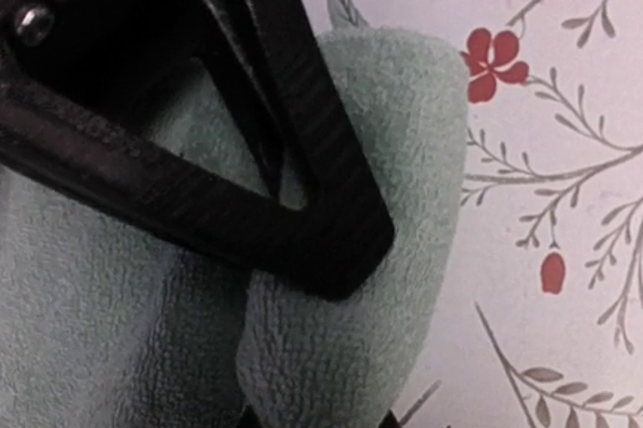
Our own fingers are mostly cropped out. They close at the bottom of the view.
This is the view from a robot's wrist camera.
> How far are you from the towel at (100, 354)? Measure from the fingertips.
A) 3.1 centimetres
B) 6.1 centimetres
B)
